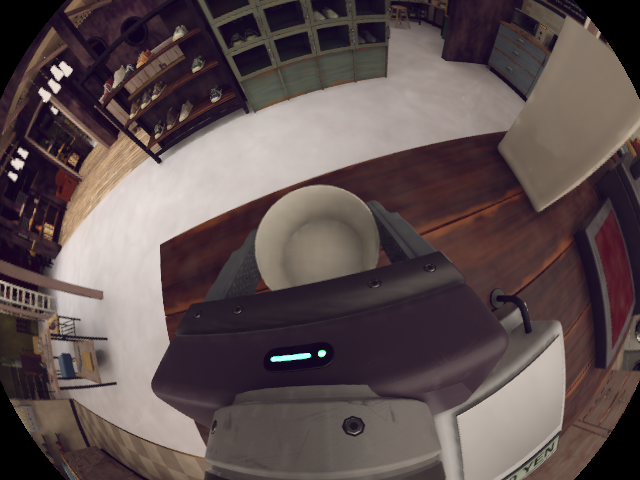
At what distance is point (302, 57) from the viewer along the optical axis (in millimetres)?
1295

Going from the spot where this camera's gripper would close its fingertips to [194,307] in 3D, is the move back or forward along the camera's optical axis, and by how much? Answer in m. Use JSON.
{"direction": "back", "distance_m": 0.107}

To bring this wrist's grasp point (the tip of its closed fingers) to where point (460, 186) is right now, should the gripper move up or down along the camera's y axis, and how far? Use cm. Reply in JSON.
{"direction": "up", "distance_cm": 7.0}

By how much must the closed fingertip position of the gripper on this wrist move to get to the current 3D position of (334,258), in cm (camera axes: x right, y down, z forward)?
(1.8, 2.9, 1.1)

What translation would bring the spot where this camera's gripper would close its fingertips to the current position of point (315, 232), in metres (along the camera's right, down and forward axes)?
(0.000, 0.004, 0.022)

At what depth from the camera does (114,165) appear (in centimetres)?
220.3

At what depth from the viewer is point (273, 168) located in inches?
57.10

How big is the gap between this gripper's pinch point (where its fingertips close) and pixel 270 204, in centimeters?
13.8

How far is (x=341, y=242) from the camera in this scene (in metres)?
0.20

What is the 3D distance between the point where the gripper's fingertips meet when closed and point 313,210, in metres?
0.02

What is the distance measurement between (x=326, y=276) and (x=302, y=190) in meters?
0.08

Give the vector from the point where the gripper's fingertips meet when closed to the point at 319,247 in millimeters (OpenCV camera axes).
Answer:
(4, 18, 17)

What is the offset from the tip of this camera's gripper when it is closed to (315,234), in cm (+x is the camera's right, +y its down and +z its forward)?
(0.0, 0.6, 2.2)

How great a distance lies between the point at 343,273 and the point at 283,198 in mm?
86

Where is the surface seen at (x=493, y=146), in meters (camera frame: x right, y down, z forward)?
(0.328, -0.177, 0.274)

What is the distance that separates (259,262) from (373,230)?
9.1 centimetres

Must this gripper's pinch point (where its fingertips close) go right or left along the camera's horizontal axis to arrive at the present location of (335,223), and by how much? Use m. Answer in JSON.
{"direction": "right", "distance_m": 0.020}

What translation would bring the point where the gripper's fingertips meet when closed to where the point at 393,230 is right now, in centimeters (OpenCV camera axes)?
(4.8, 0.6, -6.5)

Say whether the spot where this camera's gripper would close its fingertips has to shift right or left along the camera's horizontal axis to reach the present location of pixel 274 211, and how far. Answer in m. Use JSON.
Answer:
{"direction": "left", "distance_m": 0.034}

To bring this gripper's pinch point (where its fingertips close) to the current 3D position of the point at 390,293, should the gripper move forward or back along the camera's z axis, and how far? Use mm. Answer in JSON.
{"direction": "back", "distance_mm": 124}
